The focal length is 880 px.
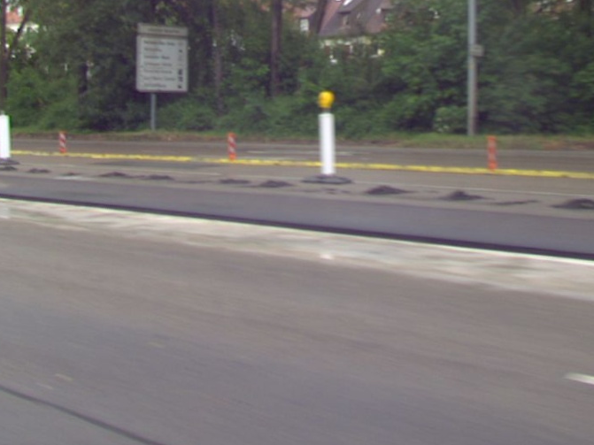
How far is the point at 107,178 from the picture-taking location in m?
19.6

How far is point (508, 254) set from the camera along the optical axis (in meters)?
9.35

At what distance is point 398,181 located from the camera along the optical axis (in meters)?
17.3

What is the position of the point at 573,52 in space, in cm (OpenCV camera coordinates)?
(772, -463, 2465)

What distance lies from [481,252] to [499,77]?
18.1 meters

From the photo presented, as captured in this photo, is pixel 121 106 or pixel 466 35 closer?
pixel 466 35

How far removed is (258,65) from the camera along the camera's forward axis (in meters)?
34.2

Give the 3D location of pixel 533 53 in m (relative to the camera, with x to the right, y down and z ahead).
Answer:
(6.99, -4.85, 26.00)

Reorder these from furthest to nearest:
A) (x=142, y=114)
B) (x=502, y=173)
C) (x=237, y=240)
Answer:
1. (x=142, y=114)
2. (x=502, y=173)
3. (x=237, y=240)

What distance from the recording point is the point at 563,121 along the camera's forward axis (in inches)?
1008

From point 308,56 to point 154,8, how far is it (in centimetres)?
938

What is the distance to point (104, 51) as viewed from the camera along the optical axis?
3627 cm

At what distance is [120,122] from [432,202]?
84.9 ft

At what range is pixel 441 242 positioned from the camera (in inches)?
392

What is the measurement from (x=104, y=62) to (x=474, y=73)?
16643 mm

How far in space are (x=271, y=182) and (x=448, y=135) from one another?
421 inches

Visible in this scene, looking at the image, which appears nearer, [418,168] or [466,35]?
[418,168]

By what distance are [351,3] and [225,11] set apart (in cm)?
4707

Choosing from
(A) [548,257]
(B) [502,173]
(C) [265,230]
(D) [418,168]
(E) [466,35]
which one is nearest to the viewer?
(A) [548,257]

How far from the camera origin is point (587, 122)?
25.3 metres

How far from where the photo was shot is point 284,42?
34555 millimetres

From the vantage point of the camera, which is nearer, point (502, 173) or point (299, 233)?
point (299, 233)

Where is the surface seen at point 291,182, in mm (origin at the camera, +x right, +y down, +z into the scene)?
(-110, -759, 17176)
